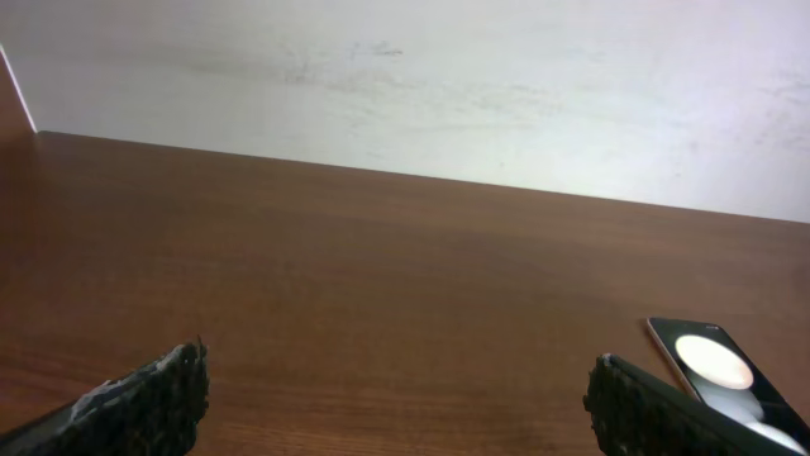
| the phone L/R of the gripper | Right |
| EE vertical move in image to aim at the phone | Down |
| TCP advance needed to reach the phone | 17.0 cm |
